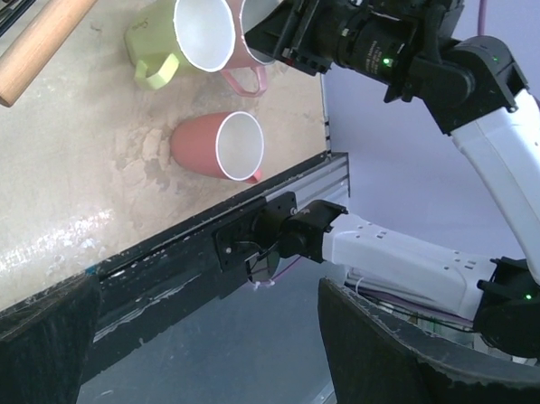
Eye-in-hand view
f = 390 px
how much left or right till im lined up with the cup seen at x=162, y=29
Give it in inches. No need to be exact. Around 2 inches to the left.
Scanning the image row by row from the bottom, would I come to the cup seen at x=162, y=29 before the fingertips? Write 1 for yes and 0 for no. 0.
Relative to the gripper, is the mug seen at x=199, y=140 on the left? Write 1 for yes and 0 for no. 1
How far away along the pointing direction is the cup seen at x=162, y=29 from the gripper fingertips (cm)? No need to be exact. About 31 centimeters, forward only.
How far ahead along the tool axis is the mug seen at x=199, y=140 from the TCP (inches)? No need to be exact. The mug seen at x=199, y=140: 12 inches.
